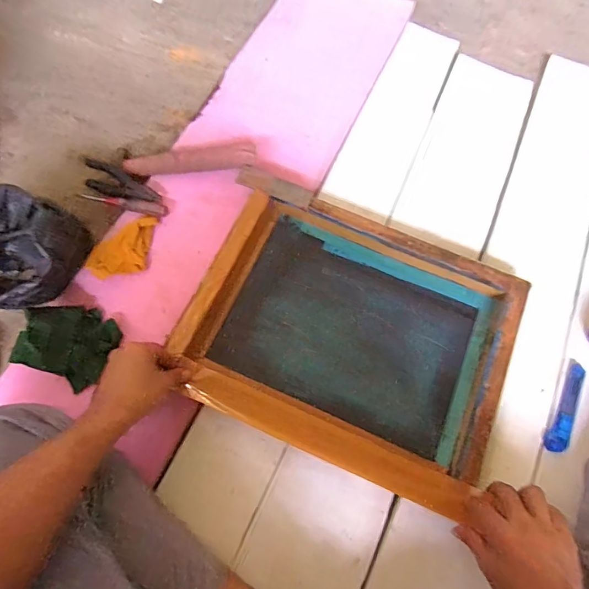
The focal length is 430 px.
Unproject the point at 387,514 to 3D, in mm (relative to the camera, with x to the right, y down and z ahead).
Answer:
(124, 293, 566)

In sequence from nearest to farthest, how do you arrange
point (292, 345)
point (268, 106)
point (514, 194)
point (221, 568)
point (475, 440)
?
1. point (221, 568)
2. point (475, 440)
3. point (292, 345)
4. point (514, 194)
5. point (268, 106)

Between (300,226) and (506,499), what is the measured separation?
1.500ft

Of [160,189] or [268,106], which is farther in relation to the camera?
[268,106]

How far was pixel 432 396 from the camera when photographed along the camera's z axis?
2.012 ft

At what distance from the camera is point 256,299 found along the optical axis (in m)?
0.667

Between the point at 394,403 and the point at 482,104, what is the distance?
1.928 feet

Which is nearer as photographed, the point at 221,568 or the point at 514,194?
the point at 221,568

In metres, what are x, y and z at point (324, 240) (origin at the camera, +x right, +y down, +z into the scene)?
(0.048, -0.088, 0.687)

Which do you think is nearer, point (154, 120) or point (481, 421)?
point (481, 421)

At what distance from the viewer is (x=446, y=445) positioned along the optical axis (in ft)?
1.913

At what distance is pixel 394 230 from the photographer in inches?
26.99

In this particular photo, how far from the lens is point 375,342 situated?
2.143 ft

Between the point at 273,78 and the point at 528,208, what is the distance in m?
0.531

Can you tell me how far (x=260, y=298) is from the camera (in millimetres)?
668

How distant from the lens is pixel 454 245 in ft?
2.312

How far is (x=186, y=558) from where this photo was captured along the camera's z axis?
49.2 cm

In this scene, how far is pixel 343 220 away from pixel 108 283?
38.0 centimetres

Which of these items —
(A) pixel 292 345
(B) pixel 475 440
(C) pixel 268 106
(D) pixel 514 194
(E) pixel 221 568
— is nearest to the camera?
(E) pixel 221 568

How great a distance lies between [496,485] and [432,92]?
0.683m

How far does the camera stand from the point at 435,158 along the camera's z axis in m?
0.763

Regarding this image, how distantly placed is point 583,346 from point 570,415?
106 mm

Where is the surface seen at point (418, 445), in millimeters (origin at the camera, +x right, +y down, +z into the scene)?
(174, 211, 596)
